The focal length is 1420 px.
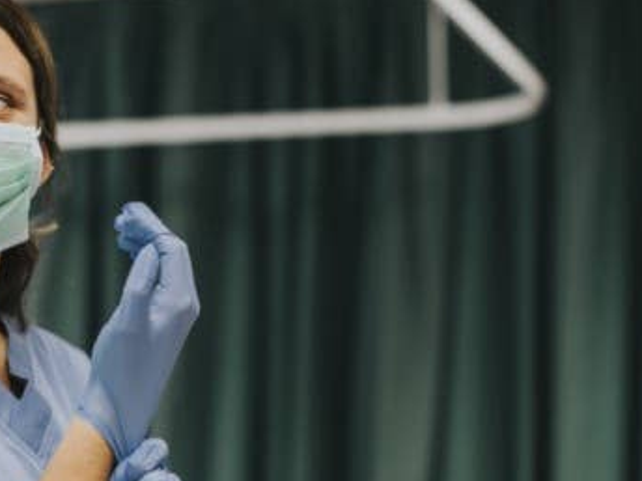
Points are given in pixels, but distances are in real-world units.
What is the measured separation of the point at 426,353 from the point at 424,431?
168 millimetres

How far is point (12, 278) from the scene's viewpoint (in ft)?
4.29

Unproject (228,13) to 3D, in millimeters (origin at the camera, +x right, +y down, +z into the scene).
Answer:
(-216, -531, 3329)

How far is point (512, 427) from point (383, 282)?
16.3 inches

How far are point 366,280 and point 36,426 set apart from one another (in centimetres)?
203

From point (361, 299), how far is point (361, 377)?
0.17m

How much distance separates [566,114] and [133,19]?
1.04 meters

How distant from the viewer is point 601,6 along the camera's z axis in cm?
316

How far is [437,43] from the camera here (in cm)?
313

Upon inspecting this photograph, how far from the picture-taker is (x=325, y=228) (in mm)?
3194

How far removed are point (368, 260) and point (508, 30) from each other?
1.95 feet

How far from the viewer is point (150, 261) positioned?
1.07 m

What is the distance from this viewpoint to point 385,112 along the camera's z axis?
2856 millimetres

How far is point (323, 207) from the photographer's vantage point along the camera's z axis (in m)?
3.19

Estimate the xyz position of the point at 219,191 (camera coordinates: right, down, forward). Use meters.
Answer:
(-0.23, -0.11, 3.23)

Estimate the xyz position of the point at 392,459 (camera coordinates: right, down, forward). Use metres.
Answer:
(0.15, 0.47, 3.08)

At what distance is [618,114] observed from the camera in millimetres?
3127

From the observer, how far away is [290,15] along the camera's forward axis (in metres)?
3.30
